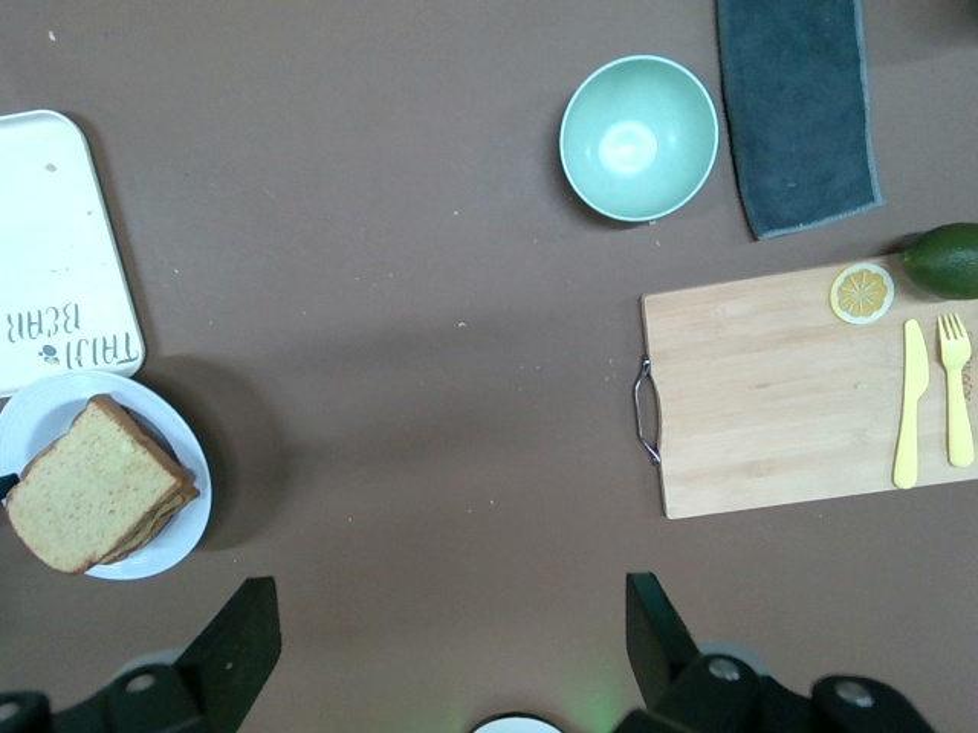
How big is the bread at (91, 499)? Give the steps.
Actual size ≈ 15.6 cm
Opposite edges: (37, 556), (151, 439)
Size in pixels = √((151 − 37)² + (556 − 439)²) = 163 px
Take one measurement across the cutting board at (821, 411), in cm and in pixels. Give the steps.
Actual size ≈ 23.5 cm
Opposite edges: (805, 270), (831, 496)
Size in pixels = √((831 − 805)² + (496 − 270)²) = 227 px
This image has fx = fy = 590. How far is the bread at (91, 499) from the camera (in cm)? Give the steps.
Distance from the camera = focal length × actual size ÷ size in pixels = 590 × 15.6 ÷ 163 = 56.5 cm
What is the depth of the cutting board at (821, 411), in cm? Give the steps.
Distance from the camera = focal length × actual size ÷ size in pixels = 590 × 23.5 ÷ 227 = 61.1 cm
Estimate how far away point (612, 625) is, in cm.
66.0
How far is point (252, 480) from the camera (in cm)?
64.4
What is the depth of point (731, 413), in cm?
59.0
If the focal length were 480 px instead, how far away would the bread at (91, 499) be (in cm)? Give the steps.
Distance from the camera = focal length × actual size ÷ size in pixels = 480 × 15.6 ÷ 163 = 45.9 cm
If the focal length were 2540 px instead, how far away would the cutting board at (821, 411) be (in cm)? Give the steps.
Distance from the camera = focal length × actual size ÷ size in pixels = 2540 × 23.5 ÷ 227 = 263.0 cm
